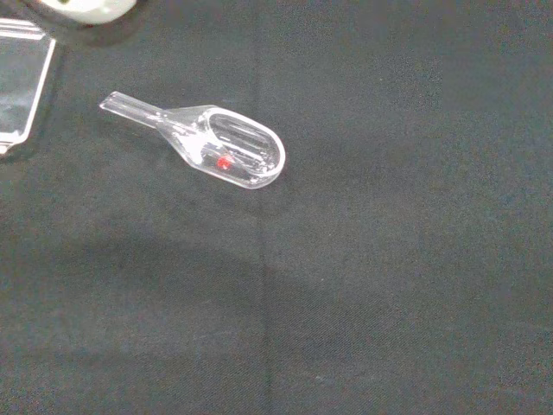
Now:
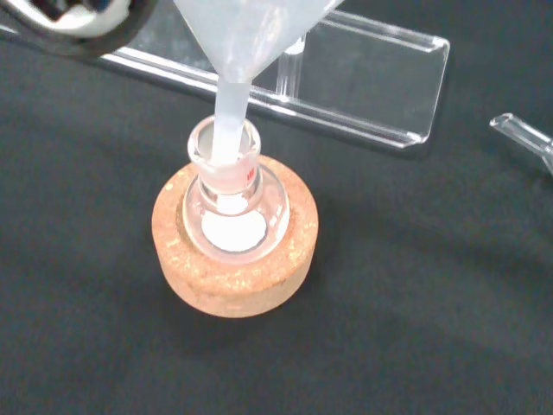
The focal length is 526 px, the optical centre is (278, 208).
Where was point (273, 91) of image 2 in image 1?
out of view
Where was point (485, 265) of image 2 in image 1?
[100, 261]
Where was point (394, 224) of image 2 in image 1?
out of view
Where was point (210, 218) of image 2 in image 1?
out of view
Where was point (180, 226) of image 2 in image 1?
out of view
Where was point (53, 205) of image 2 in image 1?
out of view
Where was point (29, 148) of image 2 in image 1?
out of view
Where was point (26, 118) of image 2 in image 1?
out of view
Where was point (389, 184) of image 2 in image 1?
out of view
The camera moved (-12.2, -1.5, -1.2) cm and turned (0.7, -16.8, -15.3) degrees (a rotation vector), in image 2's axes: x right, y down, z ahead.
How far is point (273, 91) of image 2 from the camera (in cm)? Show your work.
Match in image 1: out of view, so can't triangulate
Estimated depth ≈ 33.5 cm
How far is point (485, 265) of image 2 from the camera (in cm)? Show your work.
Match in image 1: (100, 261)
Lens distortion: small
Without the rotation = (100, 261) rotated by (-0.7, 16.8, 15.3) degrees = (251, 238)
Shift in x = 251 - 485 = -234 px
Pixels from centre = 251 - 278 = -27 px
Depth = (focal length * move right - pixels from centre * move ahead) / shift = (526 * (-12.2) - (-27) * (-1.2)) / (-234) = (-6417.2 - 32.4) / (-234) = -6449.6 / (-234) = 27.6 cm
